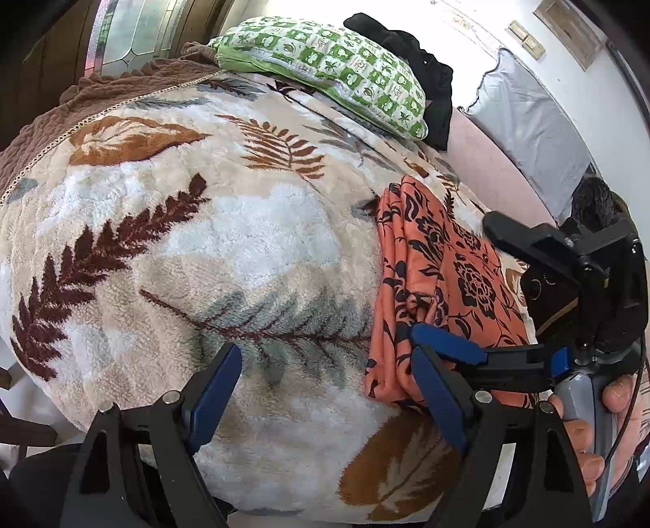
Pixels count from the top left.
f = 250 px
the point at (416, 131) to the point at (384, 174) dist (cm) = 20
measured depth of the point at (280, 306) (cm) = 15
estimated 3D distance, the point at (280, 306) to the point at (418, 286) (cm) = 10
the point at (449, 101) to the point at (302, 130) dist (cm) = 52
proximity winner the point at (418, 286) vs the point at (449, 101) = point at (418, 286)
depth to the point at (416, 131) (cm) = 45
